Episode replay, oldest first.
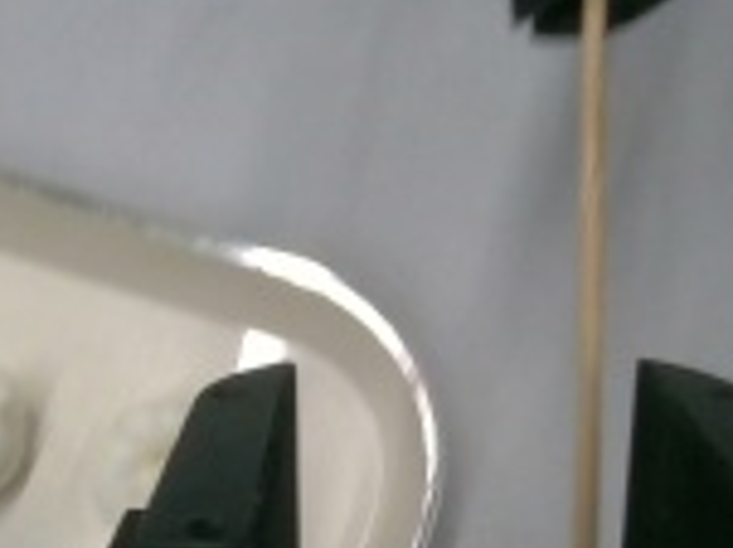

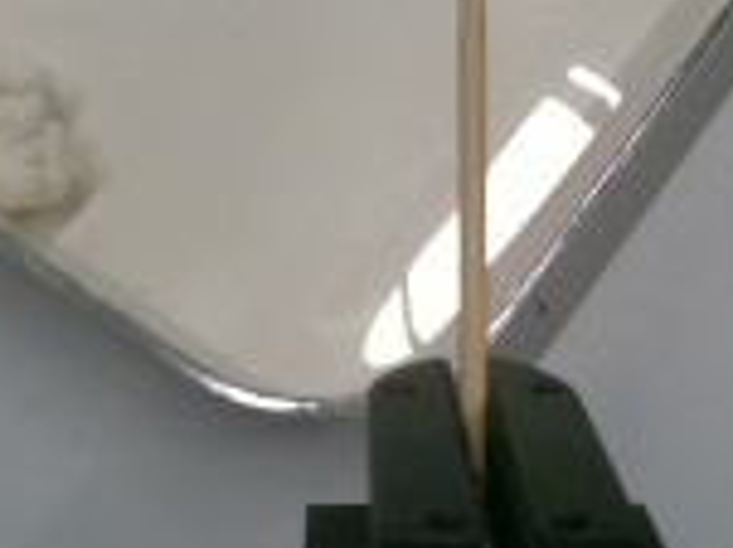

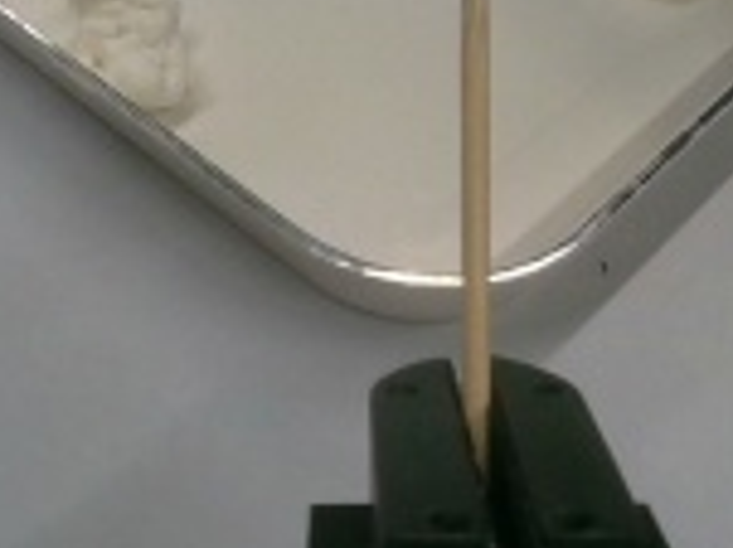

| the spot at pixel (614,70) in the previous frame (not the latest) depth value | 183 millimetres |
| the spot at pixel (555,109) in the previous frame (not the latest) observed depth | 180 millimetres |
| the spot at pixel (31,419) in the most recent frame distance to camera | 148 millimetres |
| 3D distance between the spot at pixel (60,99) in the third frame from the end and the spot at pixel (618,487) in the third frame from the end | 116 millimetres |
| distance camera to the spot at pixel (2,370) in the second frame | 160 millimetres |
